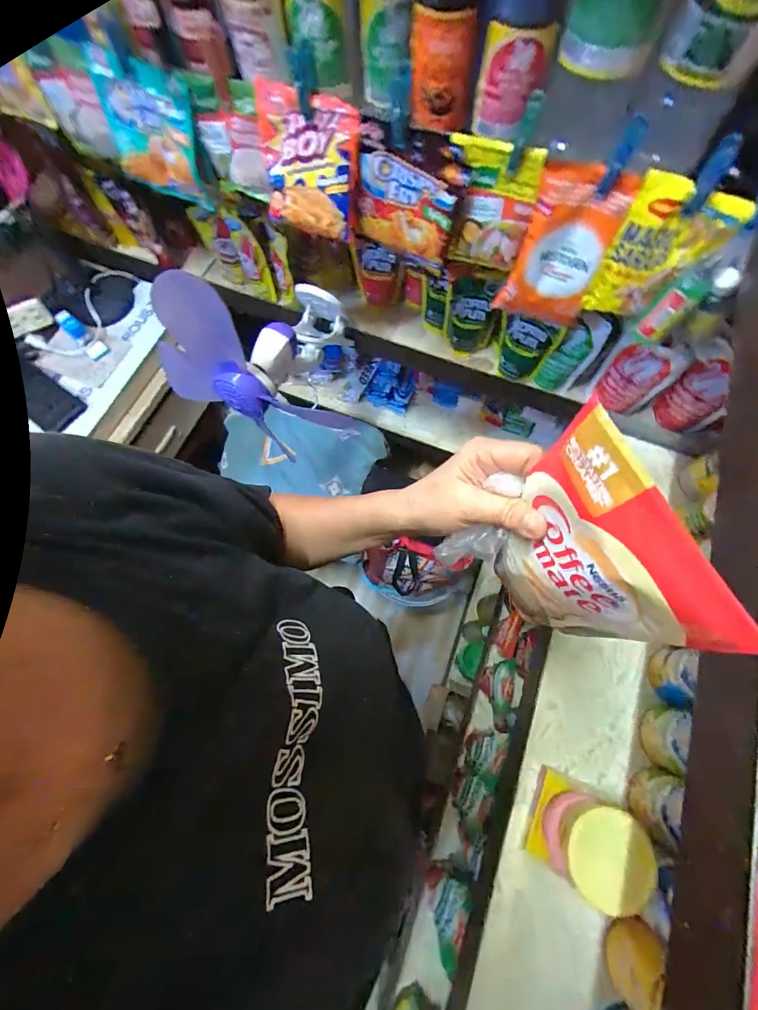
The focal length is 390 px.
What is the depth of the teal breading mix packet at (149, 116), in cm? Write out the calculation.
Opposite edges: (89, 44), (211, 208)
Real size ~ 26.2 cm
Apparent size = sqrt((211 - 89)**2 + (208 - 44)**2) = 204 px
Distance from the camera = focal length * real size / apparent size = 390 * 26.2 / 204 = 50.1 cm
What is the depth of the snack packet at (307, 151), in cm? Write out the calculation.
Opposite edges: (316, 93), (316, 237)
Real size ~ 16.6 cm
Apparent size = 237 - 93 = 144 px
Distance from the camera = focal length * real size / apparent size = 390 * 16.6 / 144 = 45.0 cm
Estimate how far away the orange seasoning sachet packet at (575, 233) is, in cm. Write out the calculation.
Opposite edges: (598, 163), (538, 320)
Real size ~ 18.5 cm
Apparent size = sqrt((598 - 538)**2 + (320 - 163)**2) = 168 px
Distance from the camera = focal length * real size / apparent size = 390 * 18.5 / 168 = 42.9 cm
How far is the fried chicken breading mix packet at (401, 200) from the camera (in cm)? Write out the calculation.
Opposite edges: (362, 152), (439, 264)
Real size ~ 15.9 cm
Apparent size = sqrt((439 - 362)**2 + (264 - 152)**2) = 136 px
Distance from the camera = focal length * real size / apparent size = 390 * 15.9 / 136 = 45.6 cm
